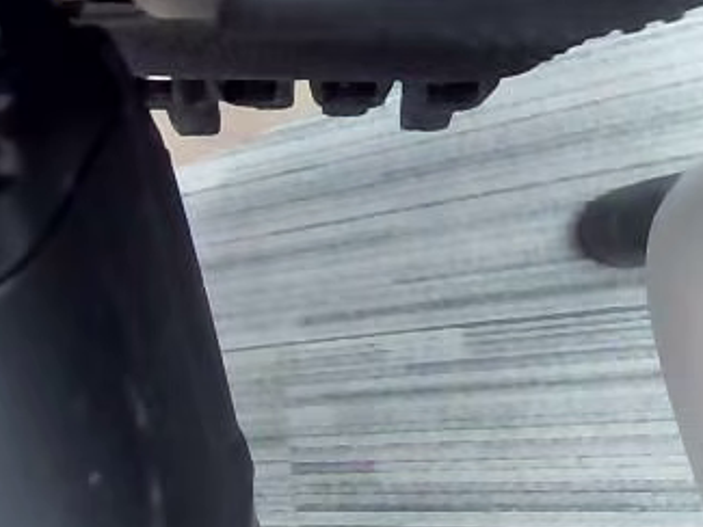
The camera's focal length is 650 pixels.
Compute the depth of the spot at (206, 471) in camera coordinates. Use cm.

About 7.2cm.

Compute the depth of the spot at (351, 137) in camera coordinates. Use cm.

About 66.8cm.

Compute the depth of the spot at (368, 234) in camera coordinates. Use cm.

About 66.0cm.

Compute the depth of the spot at (141, 217) in camera coordinates. Use cm.

About 6.2cm.

